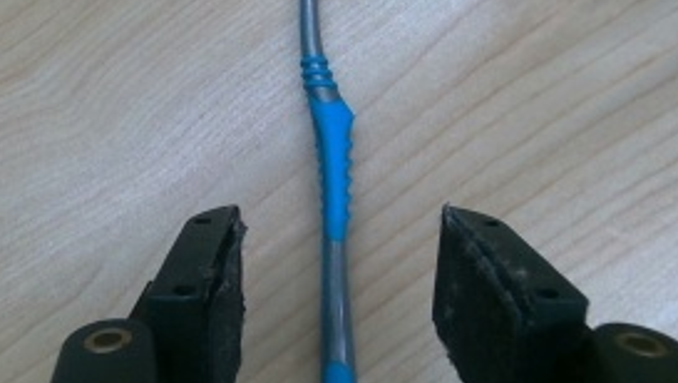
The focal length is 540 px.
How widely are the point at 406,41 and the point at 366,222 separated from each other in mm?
54

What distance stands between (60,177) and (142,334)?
10.1 centimetres

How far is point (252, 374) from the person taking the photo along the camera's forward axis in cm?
14.2

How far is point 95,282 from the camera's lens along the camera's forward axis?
0.478ft

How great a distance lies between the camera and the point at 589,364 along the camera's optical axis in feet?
0.231

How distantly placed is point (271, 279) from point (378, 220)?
0.110 feet

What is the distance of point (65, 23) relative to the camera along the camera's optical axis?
159 millimetres

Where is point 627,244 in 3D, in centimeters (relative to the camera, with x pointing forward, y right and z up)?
(14.9, 7.6, -1.4)

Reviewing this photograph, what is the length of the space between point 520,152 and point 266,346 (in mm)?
87

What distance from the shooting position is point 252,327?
14.4 cm

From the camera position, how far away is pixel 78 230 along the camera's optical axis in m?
0.148

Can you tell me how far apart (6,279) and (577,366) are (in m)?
0.147

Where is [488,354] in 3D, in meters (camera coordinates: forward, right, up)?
(0.082, 0.022, -0.025)

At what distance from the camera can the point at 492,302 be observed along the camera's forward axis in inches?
3.18

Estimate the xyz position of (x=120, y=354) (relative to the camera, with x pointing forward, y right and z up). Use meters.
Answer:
(0.065, -0.028, -0.021)

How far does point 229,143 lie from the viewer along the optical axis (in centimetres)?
15.3

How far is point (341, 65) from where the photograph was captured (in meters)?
0.157

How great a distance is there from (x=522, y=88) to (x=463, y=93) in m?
0.016
